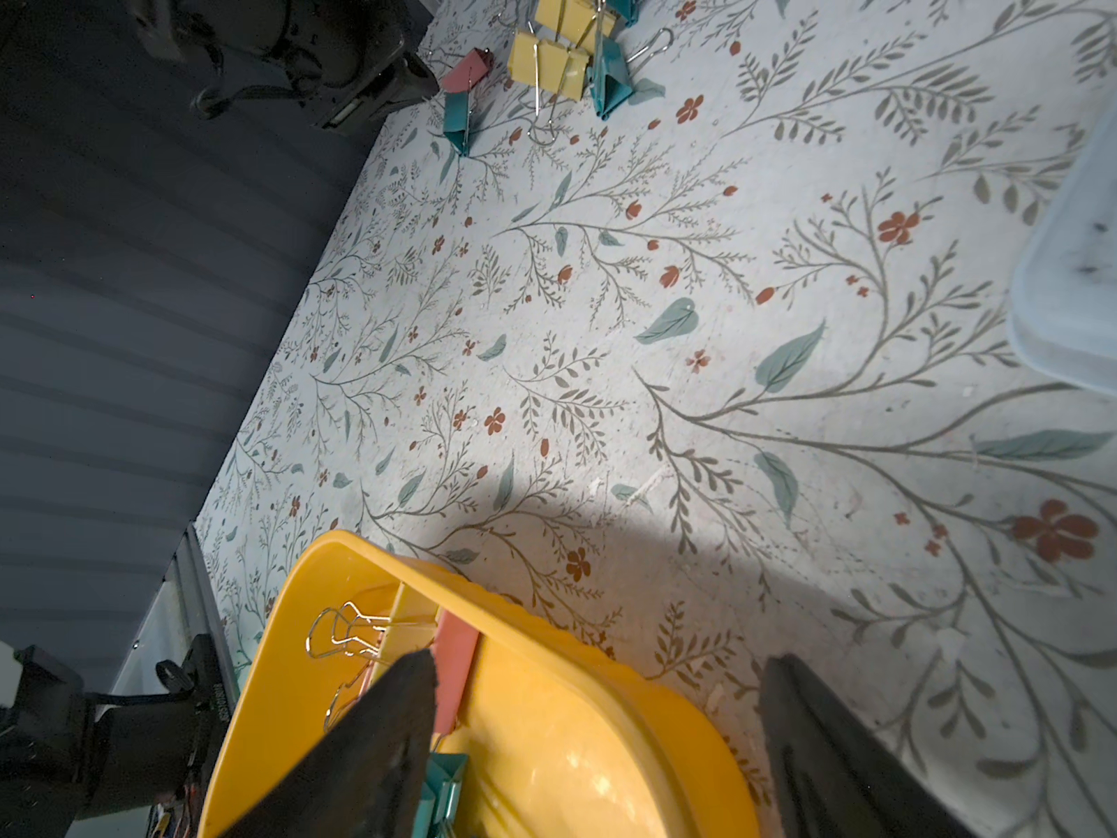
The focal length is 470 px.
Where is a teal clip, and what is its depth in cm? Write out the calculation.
Location: (457, 129)
Edge pixels: (457, 93), (457, 151)
Size in the image = 151 - 93 = 58 px
Real size ≈ 5.3 cm
Depth = focal length × real size / size in the image = 470 × 5.3 / 58 = 42.9 cm
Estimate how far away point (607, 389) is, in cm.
23.9
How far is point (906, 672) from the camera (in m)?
0.135
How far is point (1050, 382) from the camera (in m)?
0.135
